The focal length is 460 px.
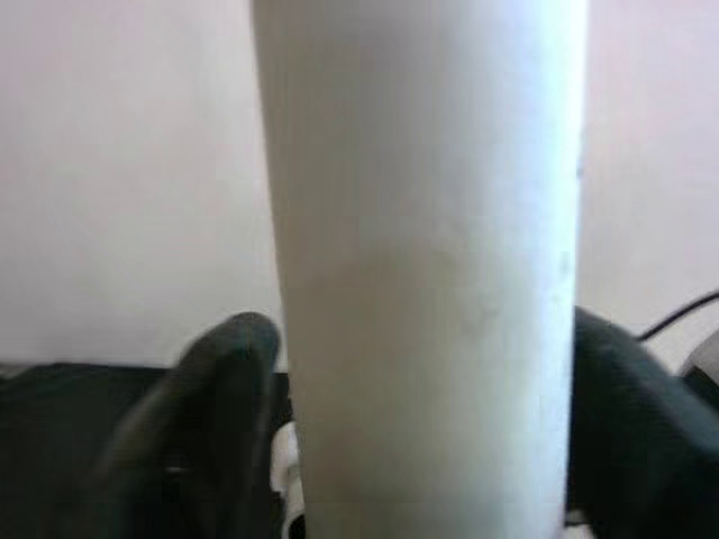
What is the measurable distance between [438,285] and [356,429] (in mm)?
25

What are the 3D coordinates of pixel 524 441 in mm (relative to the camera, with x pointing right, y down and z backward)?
(22, 24, -62)

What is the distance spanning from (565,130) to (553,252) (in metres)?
0.02

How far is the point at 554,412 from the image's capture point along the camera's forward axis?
0.06 metres

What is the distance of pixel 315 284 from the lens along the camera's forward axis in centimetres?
6.4

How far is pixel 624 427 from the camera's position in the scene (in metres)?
0.06

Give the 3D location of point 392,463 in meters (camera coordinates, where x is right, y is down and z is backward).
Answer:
(0.004, 0.026, -0.062)

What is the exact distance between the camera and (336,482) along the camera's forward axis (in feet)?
0.23

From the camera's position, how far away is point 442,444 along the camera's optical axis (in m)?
0.06

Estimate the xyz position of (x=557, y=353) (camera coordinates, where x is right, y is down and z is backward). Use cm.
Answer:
(2.7, 1.2, -6.3)

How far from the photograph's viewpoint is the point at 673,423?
0.06m

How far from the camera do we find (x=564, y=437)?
2.68 inches

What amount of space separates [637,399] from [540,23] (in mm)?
51

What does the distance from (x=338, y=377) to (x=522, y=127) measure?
4.1 centimetres

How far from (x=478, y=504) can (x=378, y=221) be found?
4.0cm

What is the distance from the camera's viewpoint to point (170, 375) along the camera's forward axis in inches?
2.80

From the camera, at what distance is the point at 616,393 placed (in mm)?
65

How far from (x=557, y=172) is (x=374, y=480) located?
0.160ft
